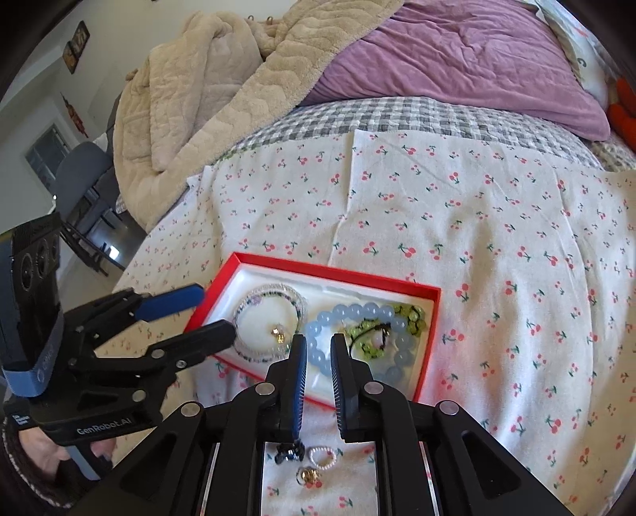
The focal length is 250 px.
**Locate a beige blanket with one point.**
column 222, row 87

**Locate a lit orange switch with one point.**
I can't tell, because I don't see any lit orange switch.

